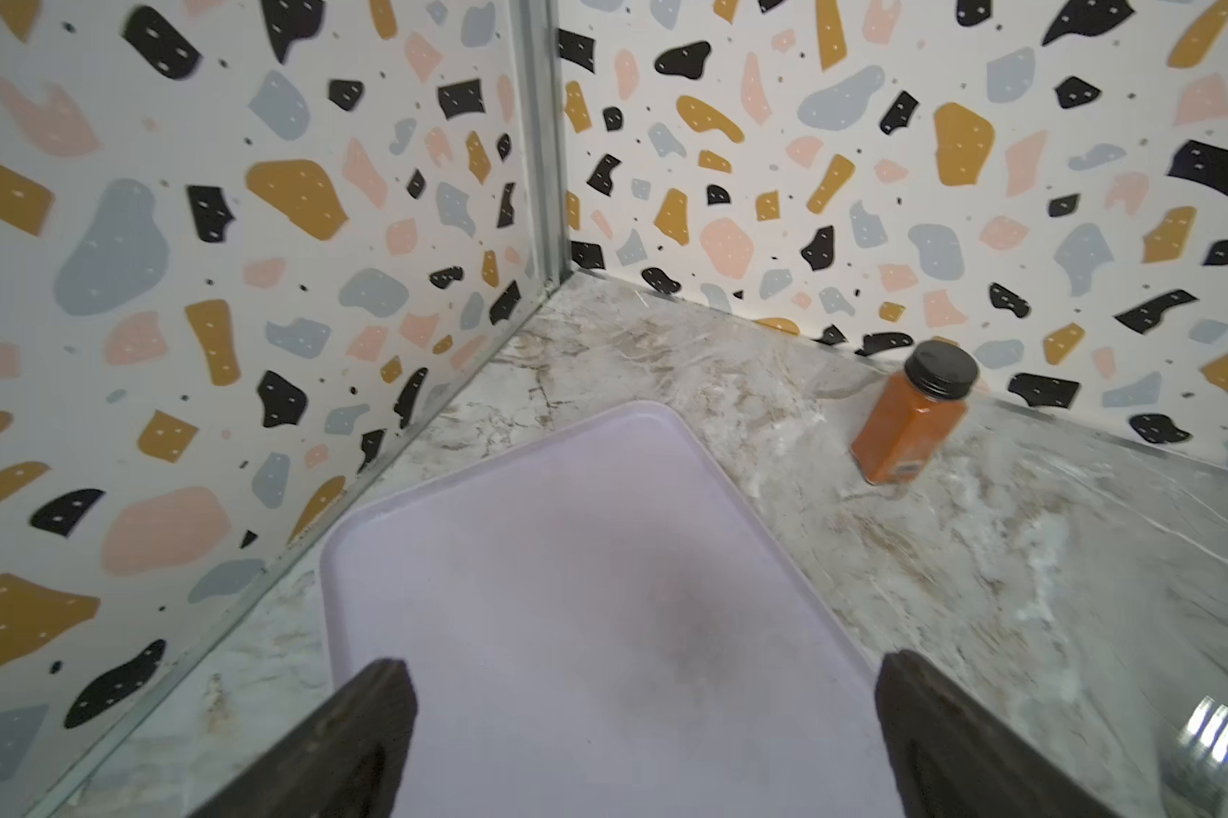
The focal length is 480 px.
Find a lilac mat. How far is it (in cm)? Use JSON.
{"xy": [584, 590], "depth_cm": 30.3}
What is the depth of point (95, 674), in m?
0.26
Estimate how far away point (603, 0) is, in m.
0.40
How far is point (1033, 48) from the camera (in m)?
0.32
